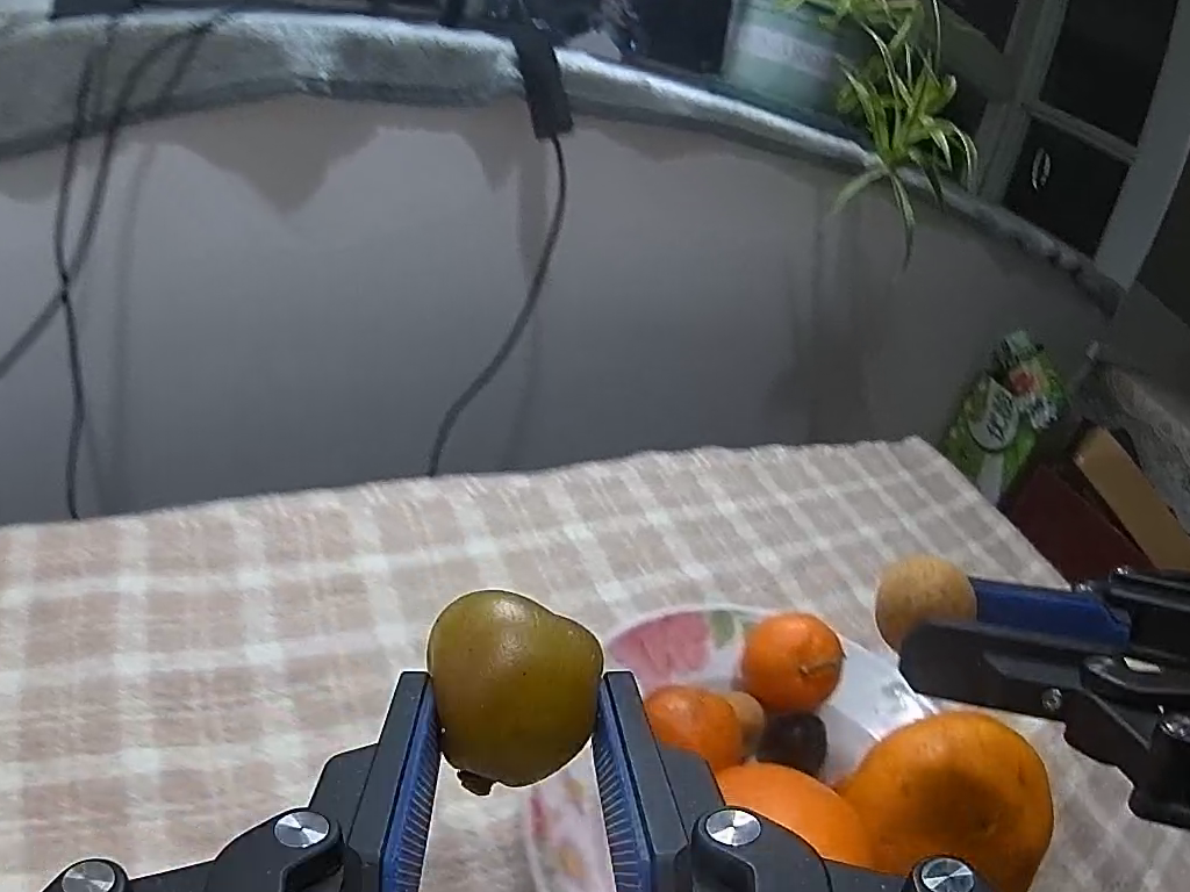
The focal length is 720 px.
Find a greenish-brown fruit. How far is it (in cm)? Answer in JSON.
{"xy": [515, 673], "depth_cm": 10.7}
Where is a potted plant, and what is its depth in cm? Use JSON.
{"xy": [798, 28], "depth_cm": 45.0}
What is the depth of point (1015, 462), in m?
0.734
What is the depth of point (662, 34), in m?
1.009
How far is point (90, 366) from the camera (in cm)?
36.2
